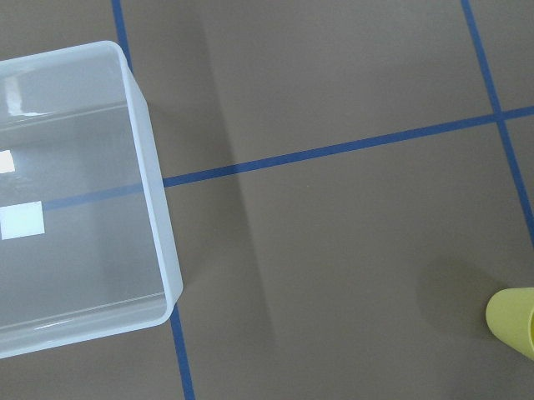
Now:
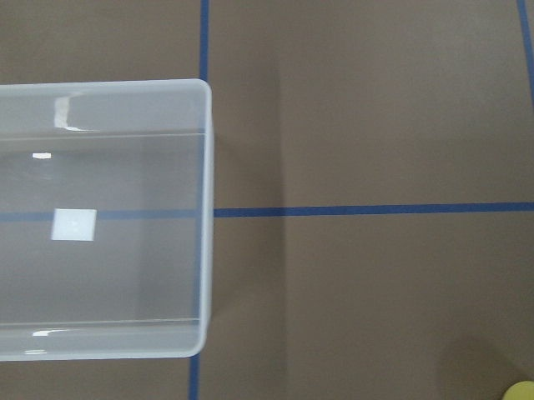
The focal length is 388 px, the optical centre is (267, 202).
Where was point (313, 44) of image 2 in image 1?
out of view
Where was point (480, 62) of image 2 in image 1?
out of view
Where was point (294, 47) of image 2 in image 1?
out of view
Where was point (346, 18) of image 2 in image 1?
out of view
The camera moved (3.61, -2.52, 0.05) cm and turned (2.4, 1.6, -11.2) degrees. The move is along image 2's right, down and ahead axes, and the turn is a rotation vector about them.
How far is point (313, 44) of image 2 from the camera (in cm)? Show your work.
Same point in image 1: out of view, so can't triangulate
Depth by eye ~ 44.7 cm
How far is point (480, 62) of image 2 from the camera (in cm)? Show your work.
Same point in image 1: out of view, so can't triangulate
Depth by eye ~ 45.5 cm
